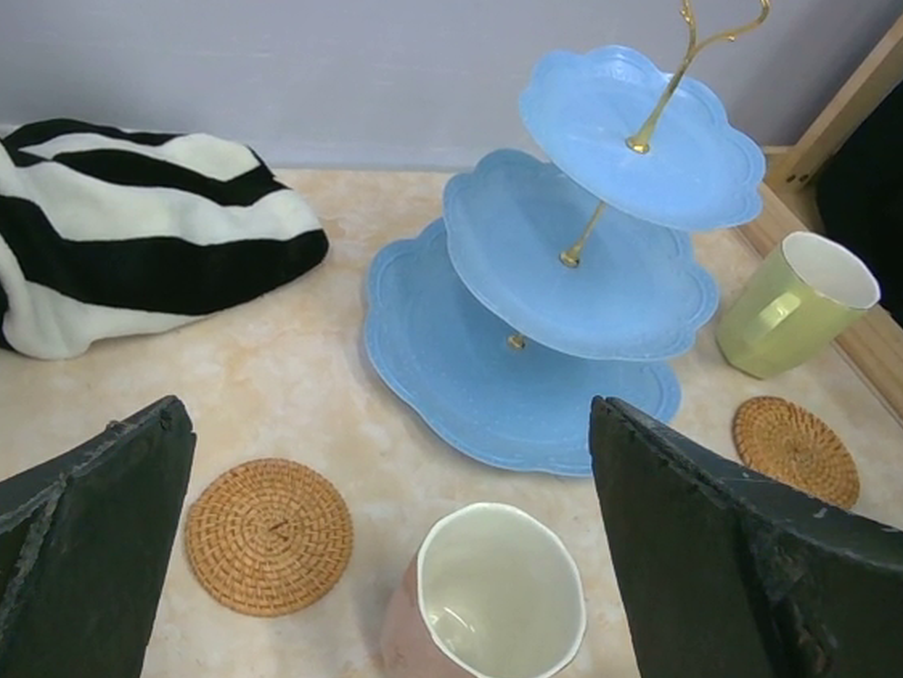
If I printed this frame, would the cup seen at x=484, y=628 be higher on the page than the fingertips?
Nope.
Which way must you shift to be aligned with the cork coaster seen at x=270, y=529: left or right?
left
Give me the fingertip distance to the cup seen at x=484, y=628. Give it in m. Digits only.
0.30
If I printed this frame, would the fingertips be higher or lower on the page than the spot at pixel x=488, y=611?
Higher.
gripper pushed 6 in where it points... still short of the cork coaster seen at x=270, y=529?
Nope.
